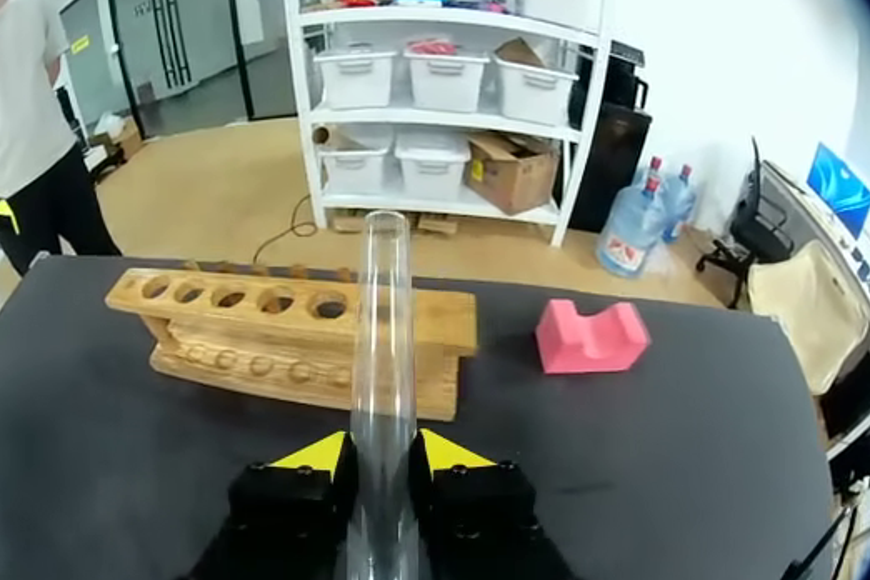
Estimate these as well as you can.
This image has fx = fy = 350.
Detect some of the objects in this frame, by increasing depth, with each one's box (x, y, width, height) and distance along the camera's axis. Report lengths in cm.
pink foam block: [535, 300, 115, 73], 23.2 cm
wooden test tube rack: [105, 268, 372, 152], 23.4 cm
white metal shelf: [298, 7, 300, 40], 85.6 cm
white plastic bin: [495, 55, 83, 72], 103.7 cm
white plastic bin: [403, 50, 85, 63], 105.7 cm
white plastic bin: [315, 45, 82, 65], 108.0 cm
white metal shelf: [310, 88, 272, 55], 117.4 cm
large blue water bottle: [597, 157, 70, 121], 119.6 cm
cardboard box: [465, 132, 95, 83], 126.3 cm
white plastic bin: [395, 128, 75, 74], 132.6 cm
large blue water bottle: [662, 165, 35, 78], 136.0 cm
white plastic bin: [320, 125, 73, 70], 139.8 cm
white metal shelf: [322, 163, 238, 64], 145.5 cm
cardboard box: [88, 117, 55, 43], 257.3 cm

